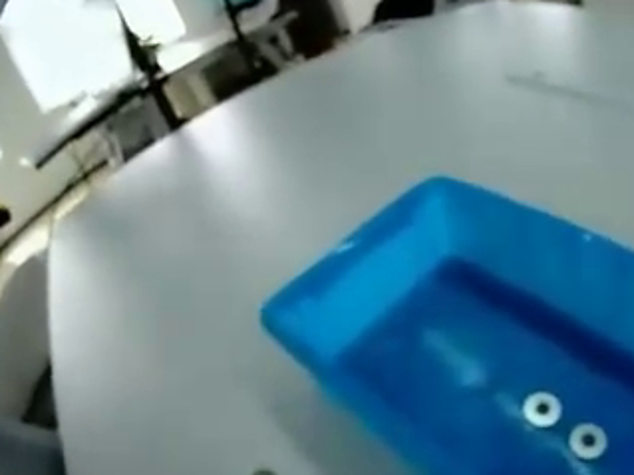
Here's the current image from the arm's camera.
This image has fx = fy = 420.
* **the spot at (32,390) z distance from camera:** 777 mm
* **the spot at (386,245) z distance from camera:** 210 mm
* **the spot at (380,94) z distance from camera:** 517 mm
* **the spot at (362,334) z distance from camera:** 217 mm
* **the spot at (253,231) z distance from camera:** 346 mm
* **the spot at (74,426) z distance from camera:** 243 mm
